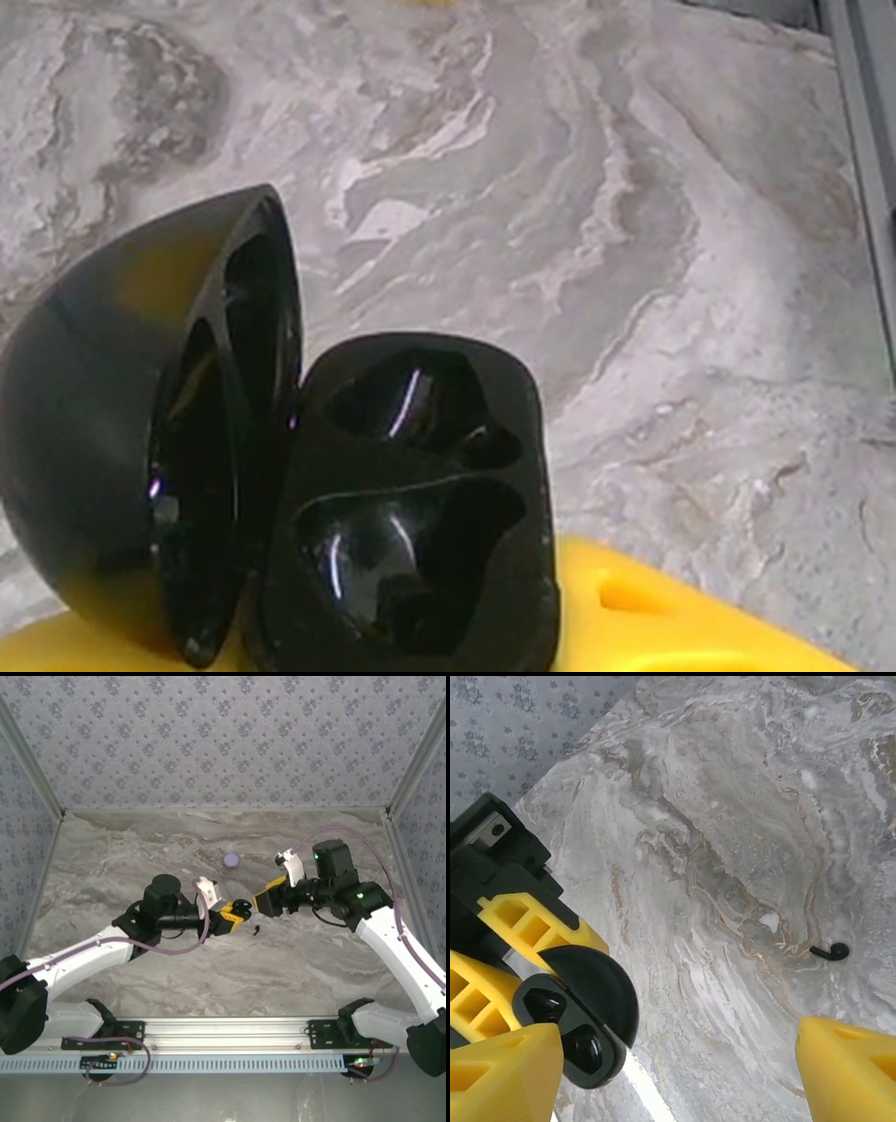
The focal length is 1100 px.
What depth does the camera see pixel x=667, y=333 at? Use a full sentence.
The depth of pixel x=667, y=333 is 42.7cm.
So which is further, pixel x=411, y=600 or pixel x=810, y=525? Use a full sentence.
Between pixel x=411, y=600 and pixel x=810, y=525, the greater distance from the camera belongs to pixel x=810, y=525.
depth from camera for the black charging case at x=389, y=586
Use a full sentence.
From the look of it, the black charging case at x=389, y=586 is 8.0cm from the camera.
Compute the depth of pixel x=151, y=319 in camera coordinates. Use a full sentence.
Pixel x=151, y=319 lies at roughly 6.9cm from the camera.
